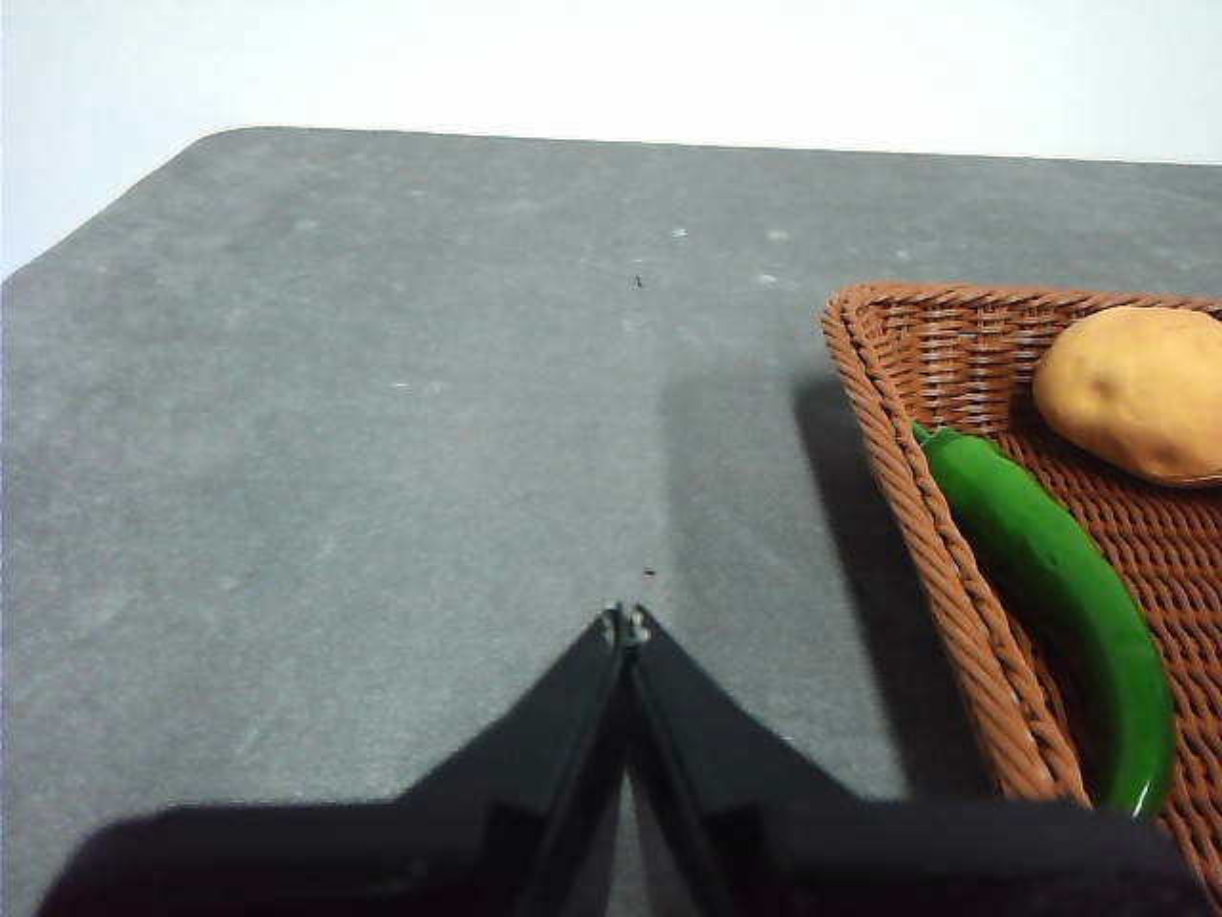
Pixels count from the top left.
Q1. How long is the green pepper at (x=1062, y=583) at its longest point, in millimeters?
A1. 126 millimeters.

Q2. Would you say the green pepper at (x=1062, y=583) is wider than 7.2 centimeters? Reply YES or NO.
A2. NO

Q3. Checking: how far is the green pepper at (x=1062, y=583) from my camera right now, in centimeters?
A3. 25.5 centimeters.

